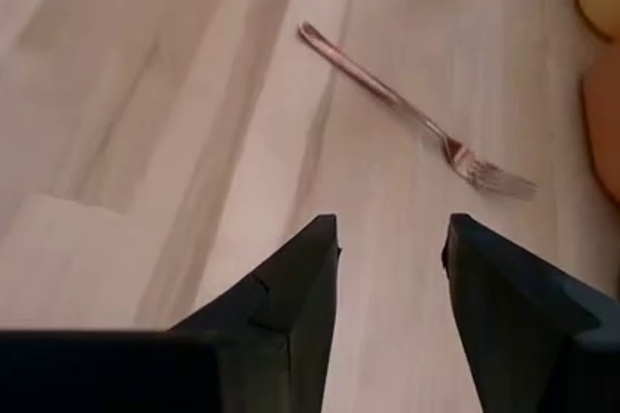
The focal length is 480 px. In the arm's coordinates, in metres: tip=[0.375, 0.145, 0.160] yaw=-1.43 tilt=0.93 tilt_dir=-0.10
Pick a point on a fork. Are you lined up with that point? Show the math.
Fork: pixel (418, 116)
Spot straight below the gripper: (267, 340)
Offset right in the picture ≈ 0.095 m
Offset up in the picture ≈ 0.157 m
Picture right, in the arm's axes = (cos(yaw), sin(yaw)) = (cos(-1.43), sin(-1.43)) = (0.140, -0.990)
Picture up, in the arm's axes = (-sin(yaw), cos(yaw)) = (0.990, 0.140)
Move = offset right · picture right + offset up · picture up = 0.095 · (0.140, -0.990) + 0.157 · (0.990, 0.140) = (0.169, -0.072) m
Goal = tip + move = (0.375, 0.145) + (0.169, -0.072) = (0.544, 0.073) m
Length of the move = √(0.169² + (-0.072)²) = 0.184 m
Lined up (within 0.02 m)? 0.184 ≥ 0.02, so no
